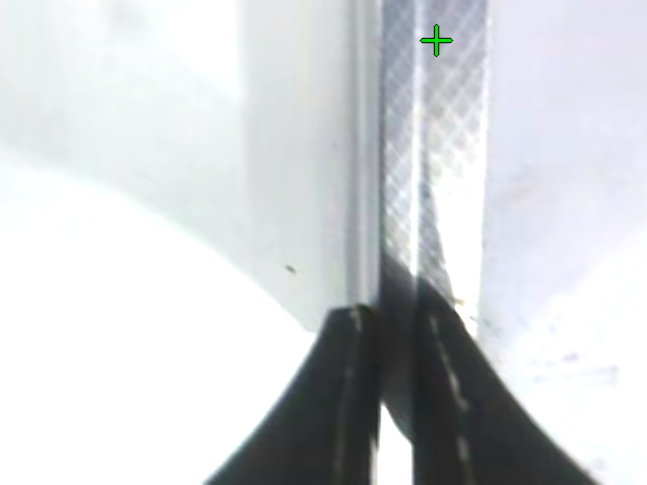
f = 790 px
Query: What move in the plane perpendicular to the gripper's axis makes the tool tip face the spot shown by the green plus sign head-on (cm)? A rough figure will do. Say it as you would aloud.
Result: right by one centimetre, up by five centimetres
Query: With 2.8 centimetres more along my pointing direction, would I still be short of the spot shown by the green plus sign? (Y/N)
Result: N
